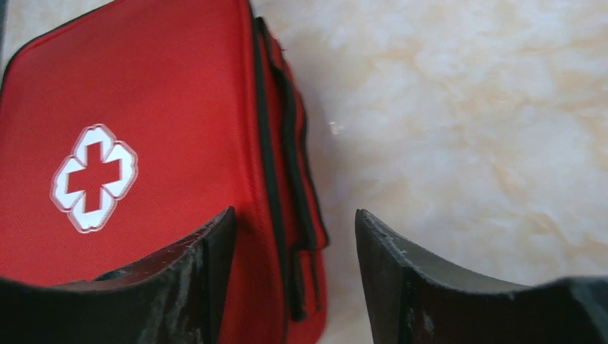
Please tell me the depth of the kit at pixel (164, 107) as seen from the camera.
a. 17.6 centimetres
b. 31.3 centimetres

a

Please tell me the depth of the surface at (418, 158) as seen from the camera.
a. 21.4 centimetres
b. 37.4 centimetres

a

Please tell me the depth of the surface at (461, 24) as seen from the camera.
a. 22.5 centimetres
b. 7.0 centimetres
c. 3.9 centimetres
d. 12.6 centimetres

a

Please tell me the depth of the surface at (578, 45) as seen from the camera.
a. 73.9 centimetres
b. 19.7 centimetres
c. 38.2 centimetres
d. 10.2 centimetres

b

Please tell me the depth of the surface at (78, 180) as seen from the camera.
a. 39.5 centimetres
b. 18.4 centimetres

b

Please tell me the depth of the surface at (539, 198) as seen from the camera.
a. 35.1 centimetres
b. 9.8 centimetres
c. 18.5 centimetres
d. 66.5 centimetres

c

